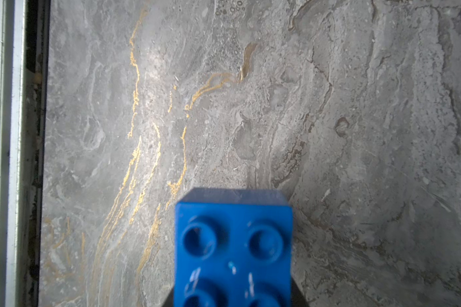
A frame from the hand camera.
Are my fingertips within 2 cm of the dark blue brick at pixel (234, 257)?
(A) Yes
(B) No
(B) No

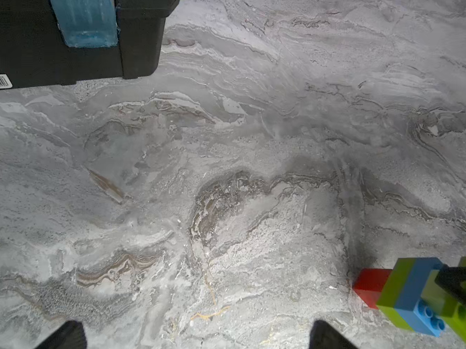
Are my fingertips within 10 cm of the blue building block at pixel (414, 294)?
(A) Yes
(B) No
(B) No

